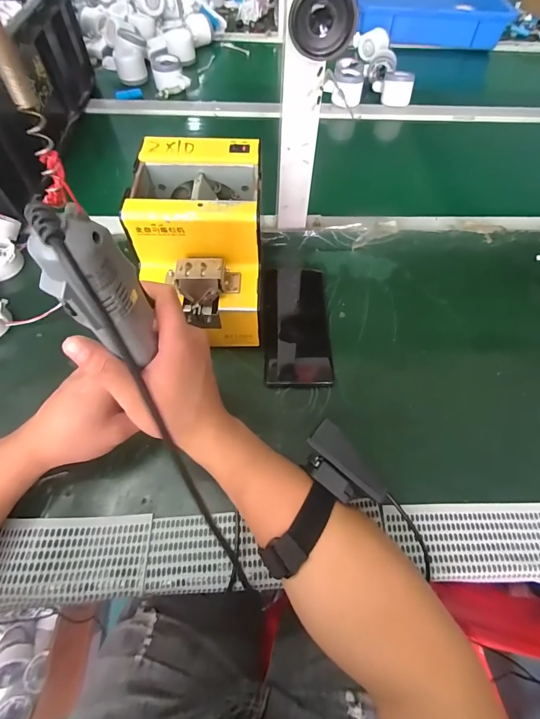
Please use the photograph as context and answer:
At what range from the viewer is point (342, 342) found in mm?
427

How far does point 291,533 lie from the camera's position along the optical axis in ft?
0.909

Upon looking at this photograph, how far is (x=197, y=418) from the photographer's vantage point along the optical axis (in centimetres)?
28.9

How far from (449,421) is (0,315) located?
0.510m

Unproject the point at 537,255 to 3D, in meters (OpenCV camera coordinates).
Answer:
(0.379, -0.148, 0.491)

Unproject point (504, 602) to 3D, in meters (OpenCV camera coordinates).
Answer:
(0.486, 0.496, 0.795)

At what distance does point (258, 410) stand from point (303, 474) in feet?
0.338

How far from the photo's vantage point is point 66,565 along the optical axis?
0.338 meters

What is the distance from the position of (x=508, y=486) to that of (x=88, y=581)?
389 mm

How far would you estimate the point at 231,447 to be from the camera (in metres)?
0.294

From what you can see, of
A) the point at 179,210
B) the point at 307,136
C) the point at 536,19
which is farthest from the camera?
the point at 536,19

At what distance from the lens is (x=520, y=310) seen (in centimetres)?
45.8

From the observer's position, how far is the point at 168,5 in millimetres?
784

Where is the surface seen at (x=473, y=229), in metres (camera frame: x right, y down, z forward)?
(0.292, -0.188, 0.499)

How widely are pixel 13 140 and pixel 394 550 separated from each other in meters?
0.644

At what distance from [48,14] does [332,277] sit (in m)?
0.631

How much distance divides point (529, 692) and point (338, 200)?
1089 mm

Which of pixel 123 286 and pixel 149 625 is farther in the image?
pixel 149 625

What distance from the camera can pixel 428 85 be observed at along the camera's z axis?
974 millimetres

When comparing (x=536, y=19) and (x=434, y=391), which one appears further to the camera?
(x=536, y=19)

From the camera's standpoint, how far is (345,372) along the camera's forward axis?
1.330 ft

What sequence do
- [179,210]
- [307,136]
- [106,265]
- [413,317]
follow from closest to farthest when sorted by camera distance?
[106,265], [179,210], [307,136], [413,317]

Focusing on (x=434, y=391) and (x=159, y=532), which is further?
(x=434, y=391)
